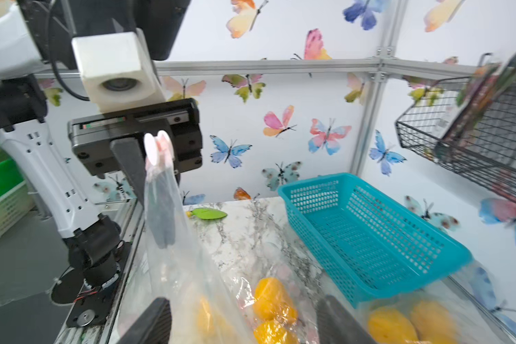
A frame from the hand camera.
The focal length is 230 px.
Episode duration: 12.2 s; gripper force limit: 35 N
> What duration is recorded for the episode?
12.2 s
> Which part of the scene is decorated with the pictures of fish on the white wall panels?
The pictures on the white wall panels show butterflies, not fish.
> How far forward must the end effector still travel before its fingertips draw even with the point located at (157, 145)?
8.3 centimeters
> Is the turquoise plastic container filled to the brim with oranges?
No, it appears empty.
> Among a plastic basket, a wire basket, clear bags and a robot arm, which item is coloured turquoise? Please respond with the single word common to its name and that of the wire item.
Basket
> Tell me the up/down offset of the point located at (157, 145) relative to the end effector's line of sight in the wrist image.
3.8 centimeters up
